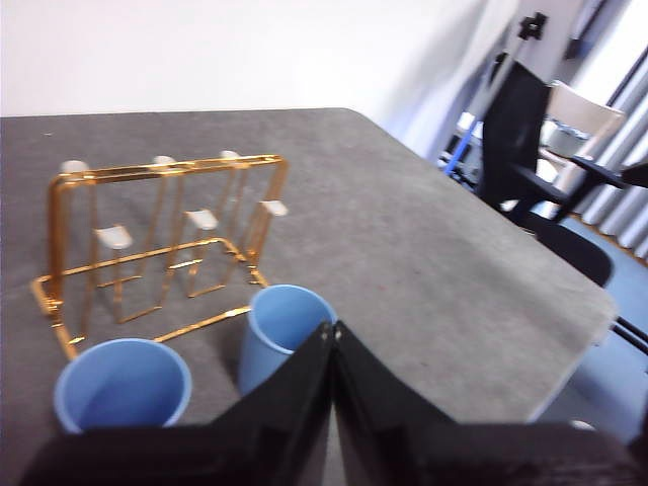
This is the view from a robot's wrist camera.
Estimate the camera's range to point (201, 205). -> roughly 67.7 centimeters
Estimate the camera's range to point (337, 113). -> roughly 113.8 centimeters
Estimate the camera's range to the rack at (161, 237). -> roughly 59.8 centimeters
Estimate the camera's range to the cups at (122, 383). -> roughly 35.2 centimeters
Estimate the camera's range to point (438, 384). -> roughly 55.7 centimeters
Estimate the camera's range to the black chair at (528, 142). -> roughly 160.5 centimeters
What's farther from the viewpoint: point (470, 51) or point (382, 48)? -> point (470, 51)
Which has the lower depth value, point (371, 306) or point (542, 119)? -> point (371, 306)
